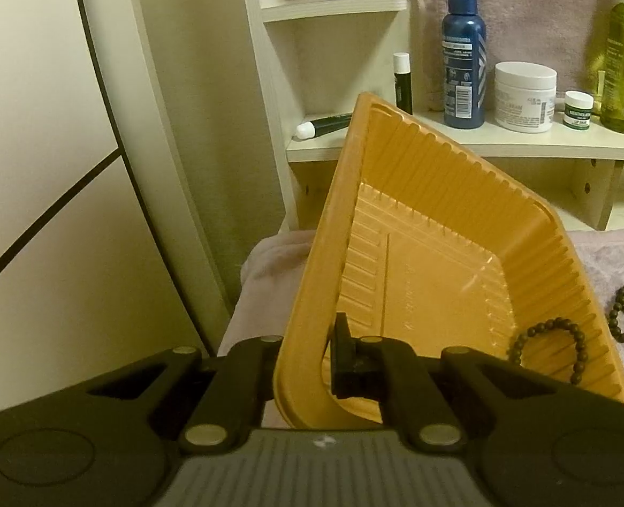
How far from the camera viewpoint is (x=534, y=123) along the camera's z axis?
12.29 inches

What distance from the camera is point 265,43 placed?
11.67 inches

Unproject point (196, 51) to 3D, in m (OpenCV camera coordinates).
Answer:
(-0.133, -0.227, 0.395)

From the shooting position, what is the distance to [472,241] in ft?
1.090

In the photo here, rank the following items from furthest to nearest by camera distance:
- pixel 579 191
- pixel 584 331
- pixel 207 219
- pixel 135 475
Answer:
pixel 207 219, pixel 579 191, pixel 584 331, pixel 135 475

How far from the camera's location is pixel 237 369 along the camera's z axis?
0.087 meters

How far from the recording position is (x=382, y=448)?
59 millimetres

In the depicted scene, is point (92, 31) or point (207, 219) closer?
point (92, 31)

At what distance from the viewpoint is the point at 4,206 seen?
0.272 meters

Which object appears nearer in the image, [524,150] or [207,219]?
[524,150]

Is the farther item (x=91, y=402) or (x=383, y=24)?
(x=383, y=24)

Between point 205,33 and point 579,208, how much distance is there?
1.537 ft

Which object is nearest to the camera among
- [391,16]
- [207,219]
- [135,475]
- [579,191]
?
[135,475]

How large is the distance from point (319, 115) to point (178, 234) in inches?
9.85

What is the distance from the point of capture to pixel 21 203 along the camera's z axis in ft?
0.960

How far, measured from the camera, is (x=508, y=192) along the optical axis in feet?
0.997

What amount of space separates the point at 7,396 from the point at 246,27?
43.7 centimetres

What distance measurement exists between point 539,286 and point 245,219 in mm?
383

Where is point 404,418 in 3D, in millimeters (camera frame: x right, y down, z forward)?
(16, 30, 66)

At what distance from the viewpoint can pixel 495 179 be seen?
300 millimetres

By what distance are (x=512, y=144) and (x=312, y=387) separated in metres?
0.309

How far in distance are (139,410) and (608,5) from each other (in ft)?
1.565

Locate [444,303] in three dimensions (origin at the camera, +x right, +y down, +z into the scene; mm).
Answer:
(91, 35, 260)
